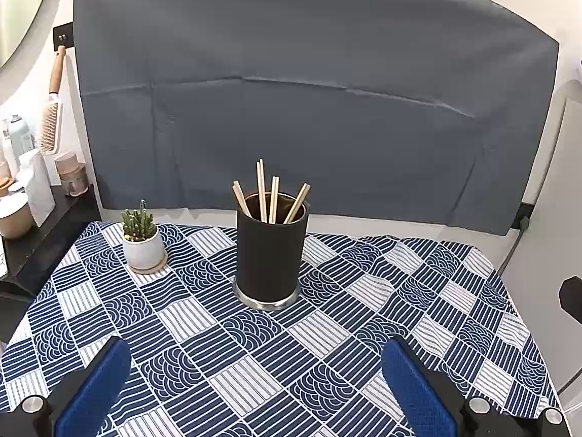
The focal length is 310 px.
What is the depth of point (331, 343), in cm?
44.9
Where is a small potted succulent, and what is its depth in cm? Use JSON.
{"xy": [142, 238], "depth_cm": 52.9}
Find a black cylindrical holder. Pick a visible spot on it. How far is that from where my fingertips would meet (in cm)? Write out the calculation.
Where the fingertips would meet: at (254, 332), depth ~ 13.1 cm
Black cylindrical holder: at (271, 254), depth ~ 44.1 cm
Ahead = object depth - fingertip depth = 44.1 - 13.1 = 31.0 cm
Right of the fingertips ~ 2.5 cm
Down from the fingertips ~ -3.1 cm
Total distance = sqrt(ahead**2 + right**2 + down**2) = sqrt(31.0**2 + 2.5**2 + (-3.1)**2) = 31.3 cm
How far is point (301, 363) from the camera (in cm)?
42.0
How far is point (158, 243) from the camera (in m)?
0.541
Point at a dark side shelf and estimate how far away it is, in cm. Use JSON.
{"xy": [33, 249], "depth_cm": 49.8}
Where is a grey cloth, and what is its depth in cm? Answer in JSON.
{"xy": [306, 94], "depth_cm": 55.1}
